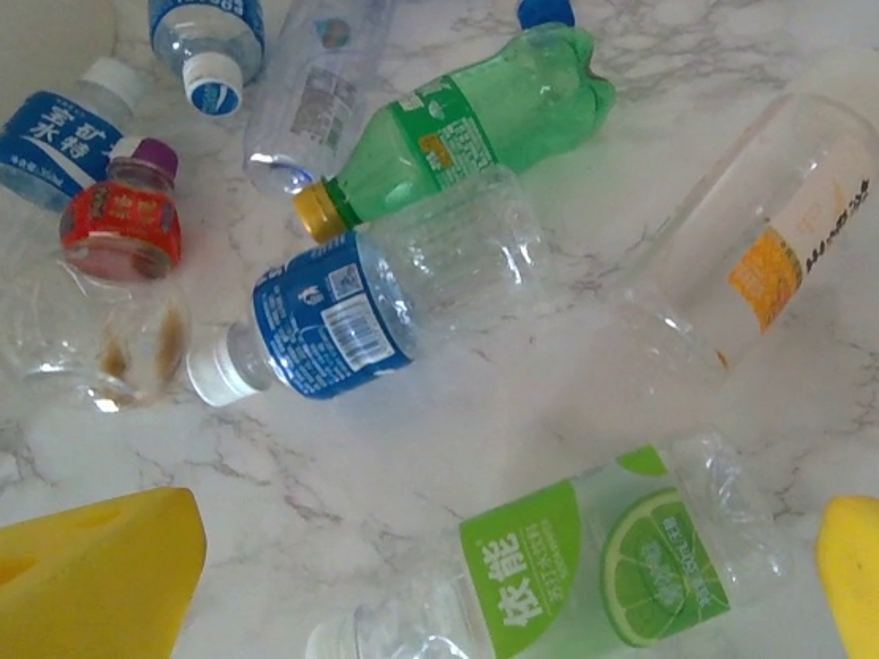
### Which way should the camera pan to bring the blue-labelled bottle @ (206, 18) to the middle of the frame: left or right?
left

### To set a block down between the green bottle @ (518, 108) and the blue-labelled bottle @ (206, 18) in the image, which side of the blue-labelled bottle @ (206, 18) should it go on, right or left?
right

